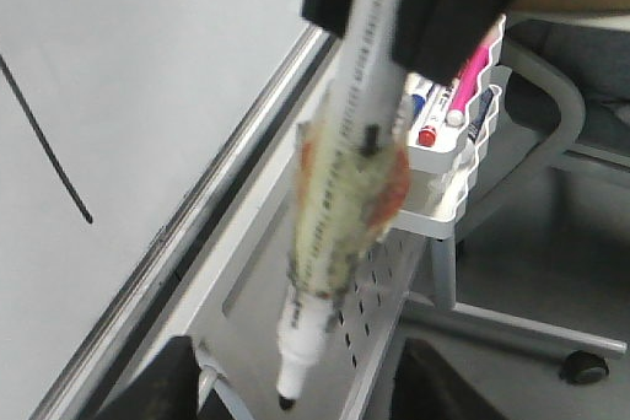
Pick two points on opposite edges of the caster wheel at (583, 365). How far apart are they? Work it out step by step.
Physical span ≈ 5.2 cm
Endpoints: (583, 351), (583, 383)
Apparent span = 383 − 351 = 32 px
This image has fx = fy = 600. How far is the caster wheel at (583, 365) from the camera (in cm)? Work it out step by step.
Distance = focal length × physical span / apparent span = 600 × 5.2 / 32 = 97.5 cm
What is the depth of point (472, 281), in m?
1.20
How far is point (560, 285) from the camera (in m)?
1.17
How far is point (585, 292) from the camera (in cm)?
114.8
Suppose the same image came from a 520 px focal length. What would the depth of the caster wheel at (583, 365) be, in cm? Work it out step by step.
Distance = focal length × physical span / apparent span = 520 × 5.2 / 32 = 84.5 cm
